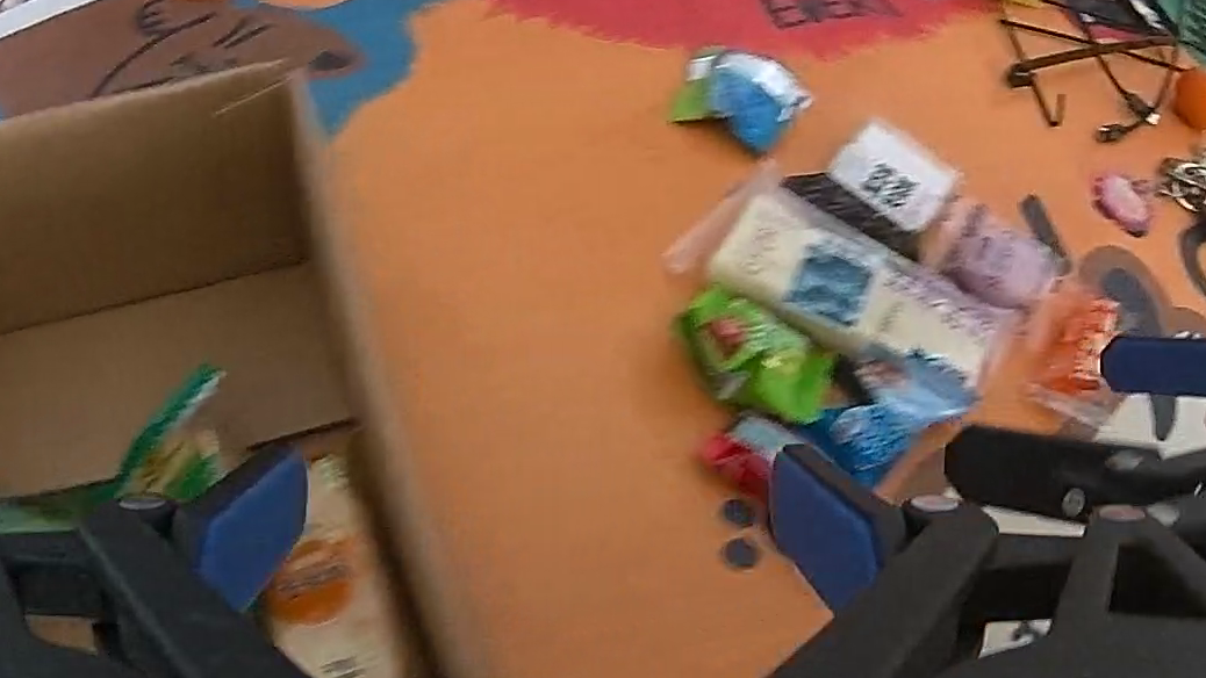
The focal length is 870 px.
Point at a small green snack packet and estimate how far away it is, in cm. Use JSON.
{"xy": [749, 359], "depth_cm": 29.9}
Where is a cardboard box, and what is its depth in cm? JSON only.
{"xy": [40, 275], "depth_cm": 27.7}
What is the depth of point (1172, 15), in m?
0.551
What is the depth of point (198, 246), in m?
0.299
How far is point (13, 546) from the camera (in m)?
0.083
